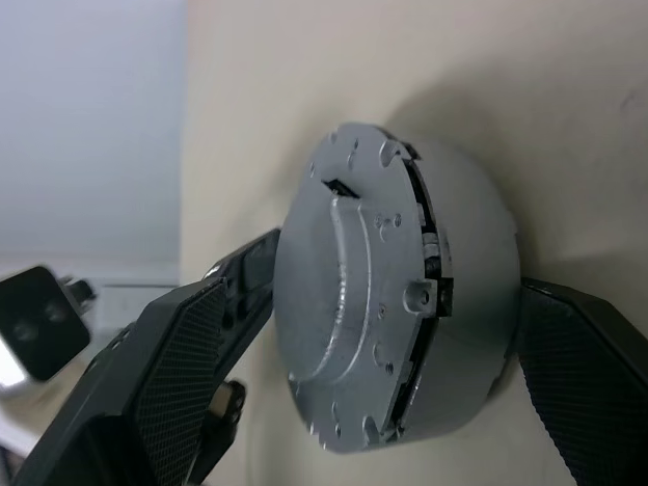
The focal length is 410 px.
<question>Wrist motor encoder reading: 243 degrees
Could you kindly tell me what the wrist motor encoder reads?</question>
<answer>243 degrees</answer>
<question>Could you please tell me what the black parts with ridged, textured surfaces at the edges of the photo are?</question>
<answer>Gripper fingers</answer>
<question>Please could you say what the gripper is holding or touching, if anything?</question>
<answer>The gripper appears to be holding a round, grey metallic part between its fingers.</answer>
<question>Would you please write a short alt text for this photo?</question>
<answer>A round, silver-grey mechanical part sits between two black gripper fingers above a pale surface.</answer>
<question>Camera-to-round silver-grey motor housing at x=470, y=255 range?</question>
<answer>about 82 mm</answer>
